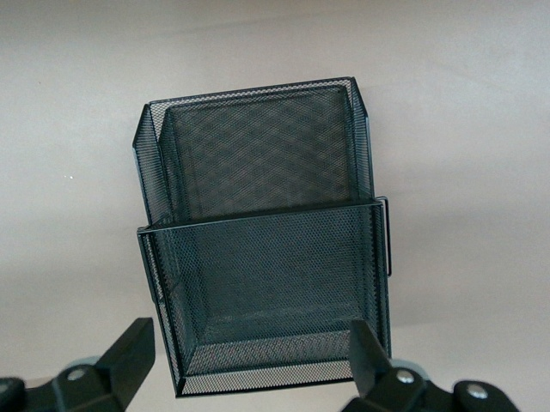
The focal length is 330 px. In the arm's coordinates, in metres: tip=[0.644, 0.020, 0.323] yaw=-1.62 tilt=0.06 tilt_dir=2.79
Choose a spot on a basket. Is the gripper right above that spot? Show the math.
Basket: at (264, 242)
Where the gripper would land: (271, 210)
Offset right in the image ~ -0.011 m
Offset up in the image ~ -0.045 m
Image right, in the arm's axes = (cos(yaw), sin(yaw)) = (cos(-1.62), sin(-1.62)) = (-0.049, -0.999)
Image up, in the arm's axes = (-sin(yaw), cos(yaw)) = (0.999, -0.049)
Move = offset right * image right + offset up * image up = -0.011 * (-0.049, -0.999) + (-0.045) * (0.999, -0.049) = (-0.044, 0.013) m
Goal = tip + move = (0.644, 0.020) + (-0.044, 0.013) = (0.600, 0.033) m
Length of the move = sqrt((-0.044)**2 + 0.013**2) = 0.046 m
Lined up (within 0.02 m)? 0.046 >= 0.02, so no
